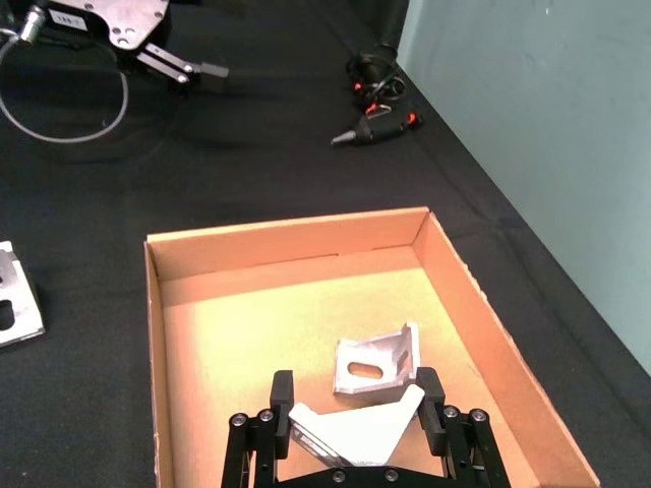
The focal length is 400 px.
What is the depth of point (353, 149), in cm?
40.7
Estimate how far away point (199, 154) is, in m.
0.361
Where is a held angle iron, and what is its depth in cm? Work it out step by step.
Pixel: (351, 433)
Edges: (297, 441), (410, 422)
Apparent size = √((410 - 297)² + (441 - 422)²) = 115 px
True size ≈ 4.1 cm
Distance from the camera = focal length × true size / apparent size = 400 × 4.1 / 115 = 14.3 cm
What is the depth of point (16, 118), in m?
0.346
